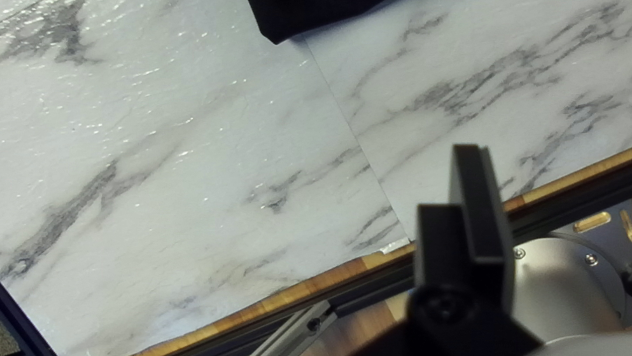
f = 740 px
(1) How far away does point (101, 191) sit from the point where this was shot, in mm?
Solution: 571 mm
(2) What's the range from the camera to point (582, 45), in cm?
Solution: 49.6 cm
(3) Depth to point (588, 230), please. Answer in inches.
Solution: 21.6 in
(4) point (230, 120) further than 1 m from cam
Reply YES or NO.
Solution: NO
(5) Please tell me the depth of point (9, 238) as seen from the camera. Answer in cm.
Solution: 59.3 cm
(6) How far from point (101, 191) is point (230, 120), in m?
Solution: 0.116 m
